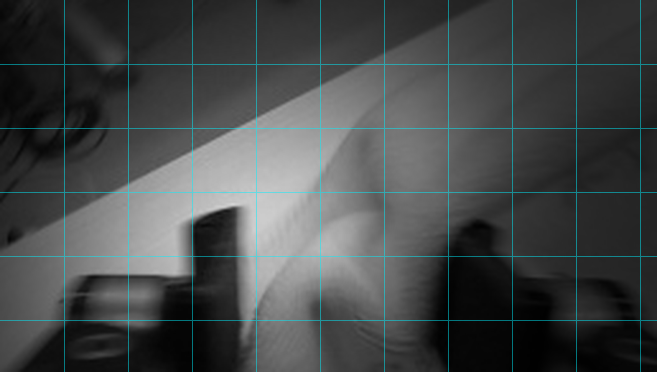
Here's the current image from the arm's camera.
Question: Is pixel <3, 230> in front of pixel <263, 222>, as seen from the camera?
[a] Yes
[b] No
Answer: [b] No

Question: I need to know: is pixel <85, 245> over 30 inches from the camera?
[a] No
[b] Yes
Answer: [a] No

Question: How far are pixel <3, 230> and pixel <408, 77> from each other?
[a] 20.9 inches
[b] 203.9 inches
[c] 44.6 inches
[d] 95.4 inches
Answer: [c] 44.6 inches

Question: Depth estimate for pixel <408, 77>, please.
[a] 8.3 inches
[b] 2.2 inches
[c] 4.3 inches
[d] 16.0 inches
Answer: [d] 16.0 inches

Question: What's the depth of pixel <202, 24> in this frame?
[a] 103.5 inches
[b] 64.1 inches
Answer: [b] 64.1 inches

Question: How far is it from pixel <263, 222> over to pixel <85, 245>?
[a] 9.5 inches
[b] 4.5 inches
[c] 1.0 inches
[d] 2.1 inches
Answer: [b] 4.5 inches

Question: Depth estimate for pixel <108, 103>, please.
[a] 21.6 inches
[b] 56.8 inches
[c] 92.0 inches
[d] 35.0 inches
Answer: [b] 56.8 inches

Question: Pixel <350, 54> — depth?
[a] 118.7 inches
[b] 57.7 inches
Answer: [b] 57.7 inches

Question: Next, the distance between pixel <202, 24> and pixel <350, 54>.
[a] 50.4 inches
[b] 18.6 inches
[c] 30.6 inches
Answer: [b] 18.6 inches

